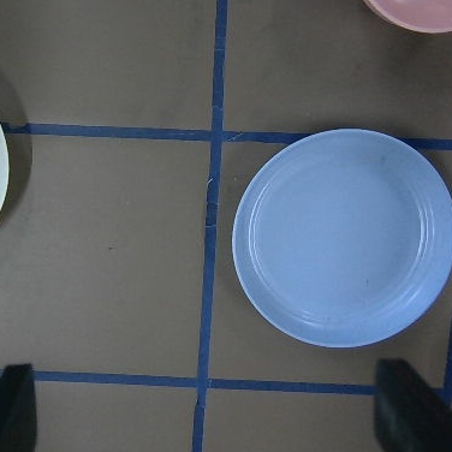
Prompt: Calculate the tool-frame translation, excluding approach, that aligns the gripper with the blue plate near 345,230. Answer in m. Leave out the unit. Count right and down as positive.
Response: (+0.160, +0.035)

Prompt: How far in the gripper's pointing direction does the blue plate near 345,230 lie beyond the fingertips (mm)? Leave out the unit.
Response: 360

